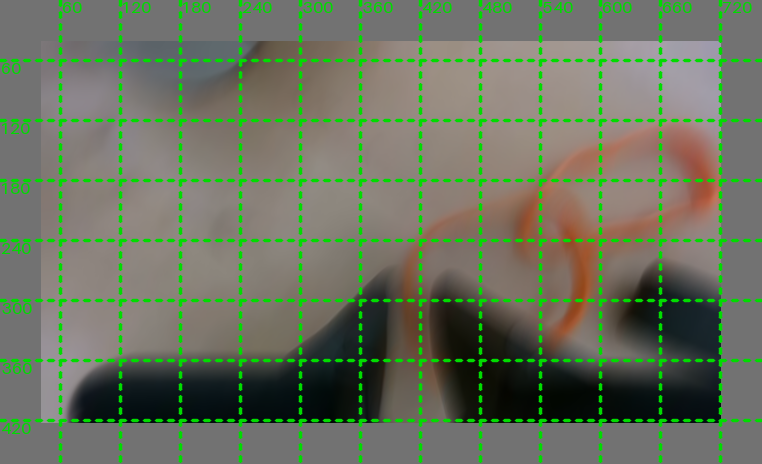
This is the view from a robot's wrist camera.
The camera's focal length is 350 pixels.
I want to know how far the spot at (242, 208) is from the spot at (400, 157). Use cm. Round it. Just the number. 5
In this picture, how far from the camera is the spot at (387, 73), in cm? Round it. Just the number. 12
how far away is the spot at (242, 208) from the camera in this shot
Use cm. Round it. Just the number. 11
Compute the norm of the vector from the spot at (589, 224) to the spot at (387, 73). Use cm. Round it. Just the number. 9
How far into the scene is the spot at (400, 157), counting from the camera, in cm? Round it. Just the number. 12
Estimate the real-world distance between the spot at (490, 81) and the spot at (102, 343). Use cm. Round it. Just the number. 15
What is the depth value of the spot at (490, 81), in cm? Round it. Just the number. 12
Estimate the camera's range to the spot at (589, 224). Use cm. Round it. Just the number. 12
